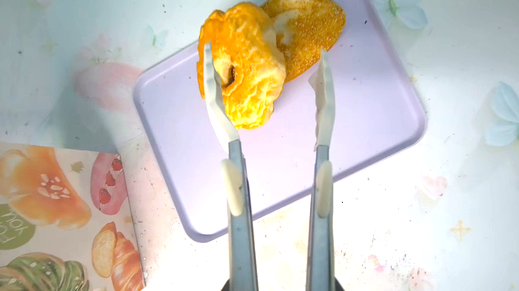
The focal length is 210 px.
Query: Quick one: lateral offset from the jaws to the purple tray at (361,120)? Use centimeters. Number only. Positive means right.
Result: 12.3
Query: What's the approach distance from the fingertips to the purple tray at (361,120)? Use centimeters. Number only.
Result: 23.5
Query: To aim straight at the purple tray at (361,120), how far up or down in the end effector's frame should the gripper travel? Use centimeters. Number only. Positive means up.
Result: 1.3
